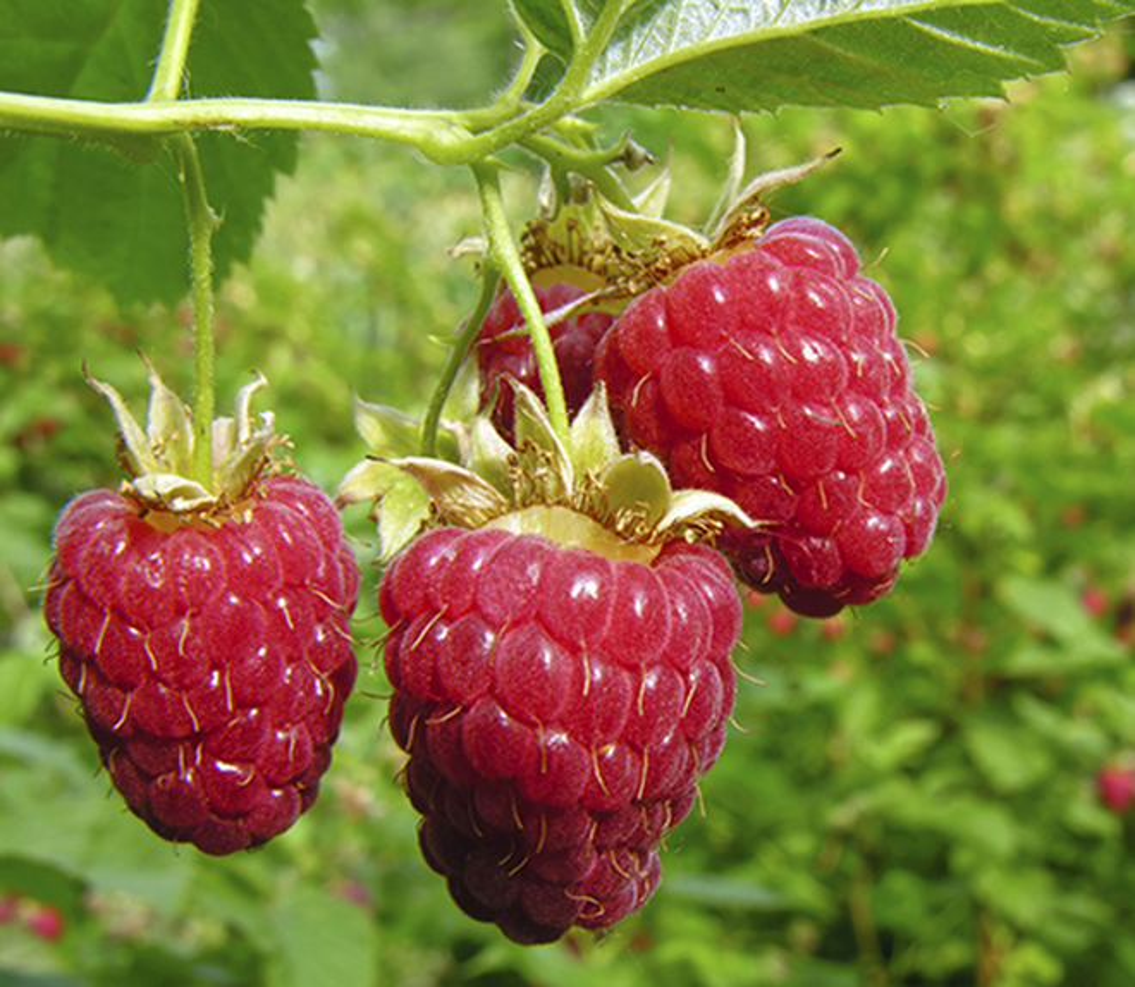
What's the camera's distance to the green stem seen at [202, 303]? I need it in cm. 10.5 centimetres.
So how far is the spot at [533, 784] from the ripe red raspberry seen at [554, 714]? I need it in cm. 0.4 centimetres.
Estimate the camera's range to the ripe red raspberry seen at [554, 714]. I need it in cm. 9.8 centimetres.
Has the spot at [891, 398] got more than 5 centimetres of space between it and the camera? Yes.
